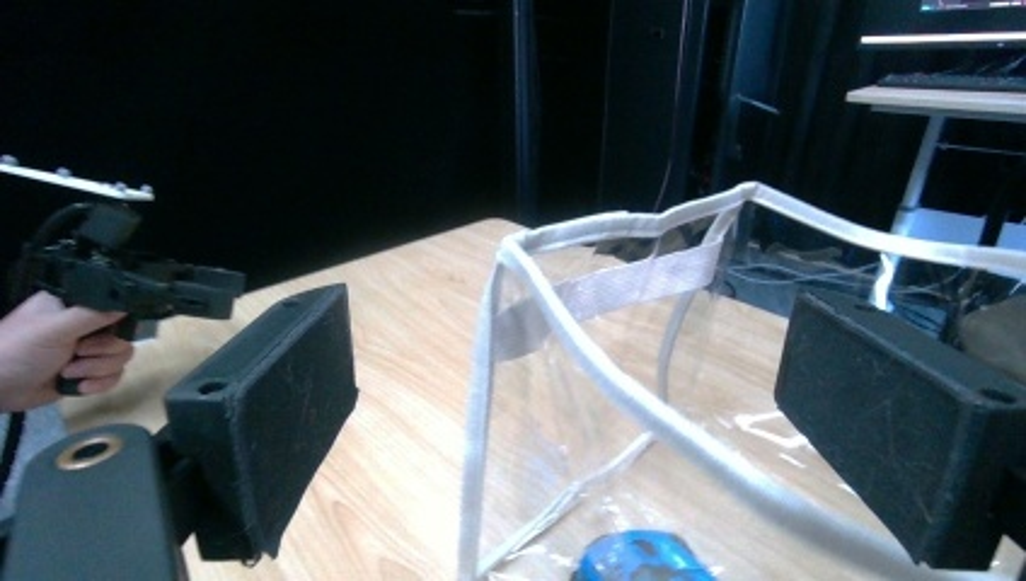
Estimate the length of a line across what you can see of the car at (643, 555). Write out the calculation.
Real size ≈ 6.3 cm
Opposite edges: (581, 555), (695, 555)
Size in the image = 695 - 581 = 114 px
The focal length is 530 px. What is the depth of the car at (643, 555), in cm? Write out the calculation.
Distance from the camera = focal length * real size / size in the image = 530 * 6.3 / 114 = 29.3 cm
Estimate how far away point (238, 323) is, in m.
0.576
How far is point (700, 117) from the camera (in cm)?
159.2
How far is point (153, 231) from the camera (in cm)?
112.8
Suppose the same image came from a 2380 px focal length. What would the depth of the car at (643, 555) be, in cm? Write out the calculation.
Distance from the camera = focal length * real size / size in the image = 2380 * 6.3 / 114 = 131.5 cm
